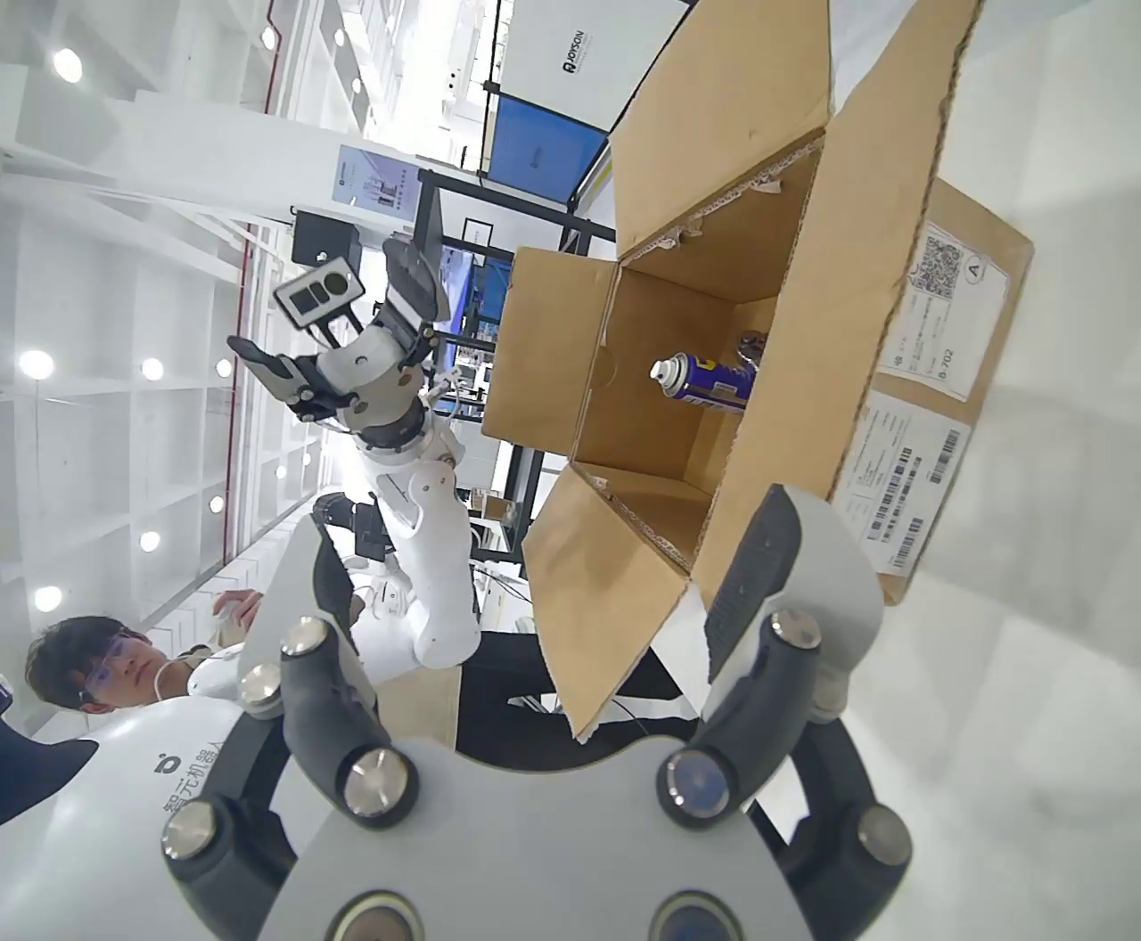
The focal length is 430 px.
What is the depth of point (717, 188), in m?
0.281
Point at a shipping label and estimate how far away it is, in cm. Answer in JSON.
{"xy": [925, 421], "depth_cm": 24.2}
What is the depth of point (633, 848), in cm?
5.2
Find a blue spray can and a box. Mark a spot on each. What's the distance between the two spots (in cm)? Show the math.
Blue spray can: pixel (704, 380), depth: about 38.5 cm
Box: pixel (679, 196), depth: about 32.5 cm
Gap in the image plane: about 13.9 cm
Depth gap = 38.5 - 32.5 = 6.0 cm
Total distance = sqrt(gap in the image plane^2 + depth gap^2) = sqrt(13.9^2 + 6.0^2) = 15.1 cm
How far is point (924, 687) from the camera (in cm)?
24.9
